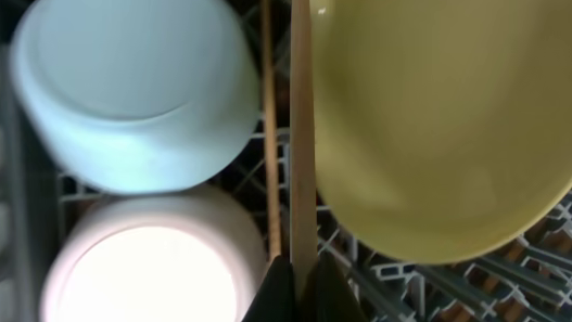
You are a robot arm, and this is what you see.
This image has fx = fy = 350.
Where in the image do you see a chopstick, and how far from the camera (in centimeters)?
(301, 125), 11.1 cm
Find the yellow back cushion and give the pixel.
I can't answer that: there isn't a yellow back cushion in the photo.
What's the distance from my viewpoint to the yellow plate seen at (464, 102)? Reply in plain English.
I'd estimate 15.5 cm.
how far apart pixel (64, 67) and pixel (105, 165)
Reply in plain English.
Best guess: 4.4 cm.
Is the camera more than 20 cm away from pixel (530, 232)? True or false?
True.
